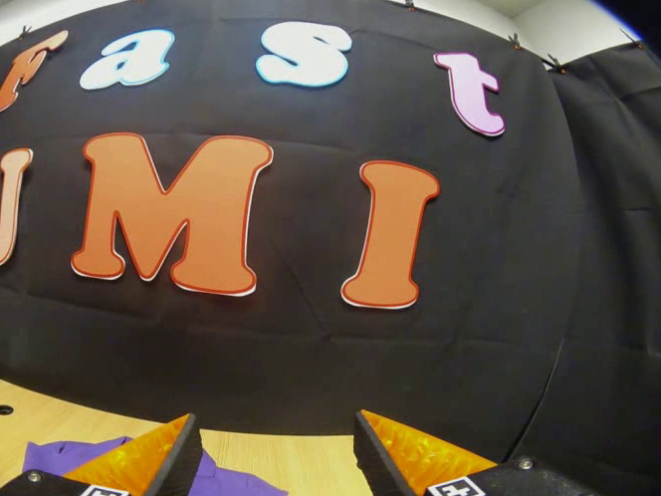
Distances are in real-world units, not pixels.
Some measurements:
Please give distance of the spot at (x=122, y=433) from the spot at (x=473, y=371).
roughly 82.9 cm
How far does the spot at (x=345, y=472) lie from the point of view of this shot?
Around 49.3 cm.
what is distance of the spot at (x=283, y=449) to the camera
Roughly 55.4 cm.
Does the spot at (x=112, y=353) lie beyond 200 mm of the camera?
yes
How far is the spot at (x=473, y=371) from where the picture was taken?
67.9 cm, roughly.
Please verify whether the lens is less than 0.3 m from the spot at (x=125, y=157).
no
